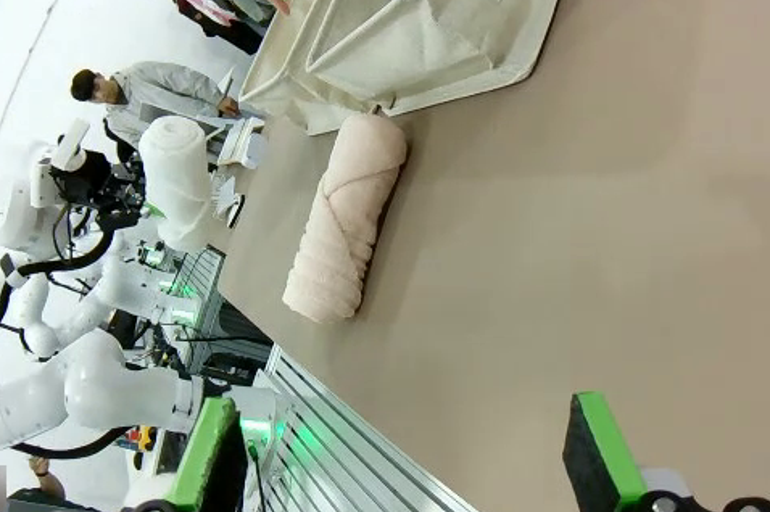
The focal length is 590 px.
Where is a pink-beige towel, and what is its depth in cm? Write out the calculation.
Pixel: (343, 222)
Edge pixels: (314, 321), (381, 118)
Size in the image = √((381 - 314)² + (321 - 118)²) = 214 px
Actual size ≈ 21.5 cm
Depth = focal length · actual size / size in the image = 590 · 21.5 / 214 = 59.3 cm
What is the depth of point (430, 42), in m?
0.460
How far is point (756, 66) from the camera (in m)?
0.282
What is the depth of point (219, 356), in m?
2.037
